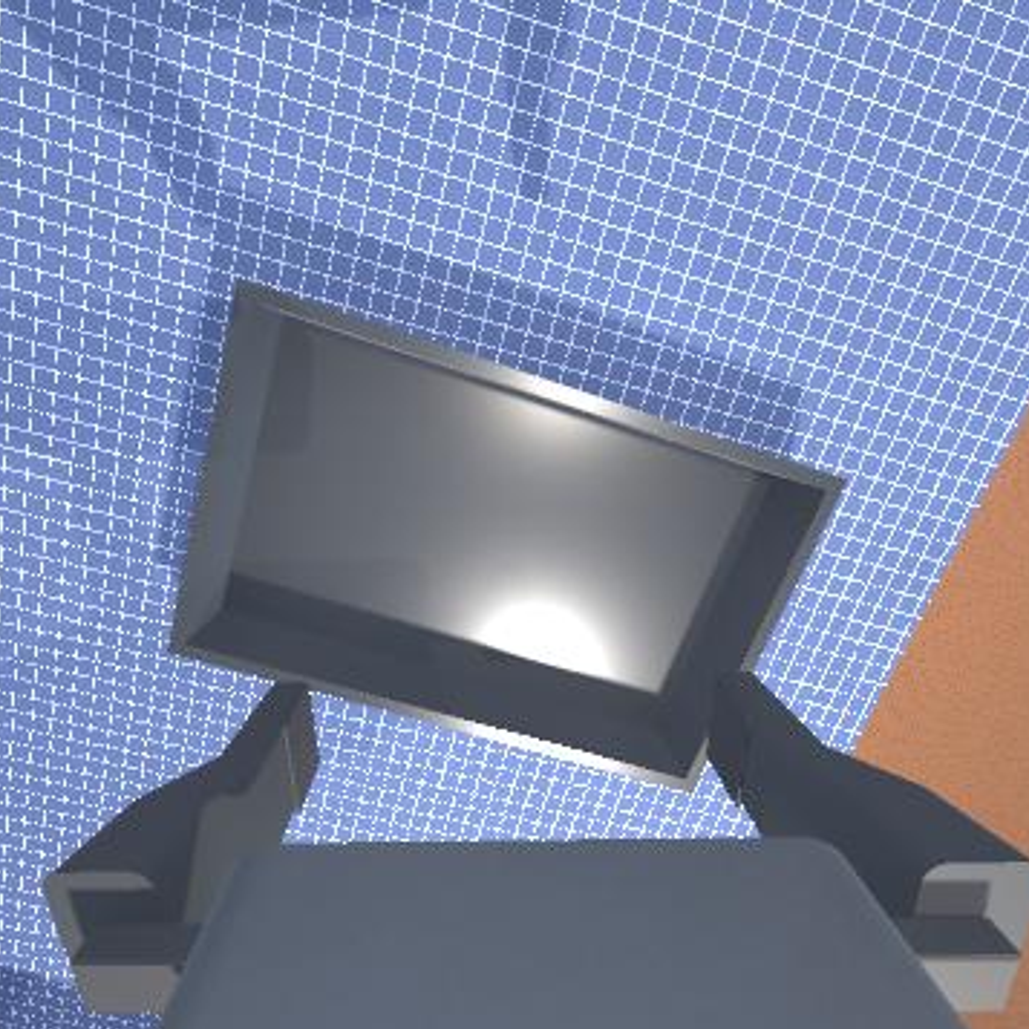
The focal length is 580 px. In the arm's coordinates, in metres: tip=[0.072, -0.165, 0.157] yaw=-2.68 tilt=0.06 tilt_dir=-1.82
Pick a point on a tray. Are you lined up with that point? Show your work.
Tray: at (482, 543)
Where the gripper would land: (481, 538)
Error right in the image ≈ 0.001 m
Error up in the image ≈ -0.003 m
Image right, in the arm's axes = (cos(yaw), sin(yaw)) = (cos(-2.68), sin(-2.68)) = (-0.895, -0.445)
Image up, in the arm's axes = (-sin(yaw), cos(yaw)) = (0.445, -0.895)
Move = error right × image right + error up × image up = 0.001 × (-0.895, -0.445) + (-0.003) × (0.445, -0.895) = (-0.002, 0.002) m
New position = tip + move = (0.072, -0.165) + (-0.002, 0.002) = (0.070, -0.163) m
Distance to move = √((-0.002)² + 0.002²) = 0.003 m
Lined up (within 0.02 m)? 0.003 < 0.02, so yes
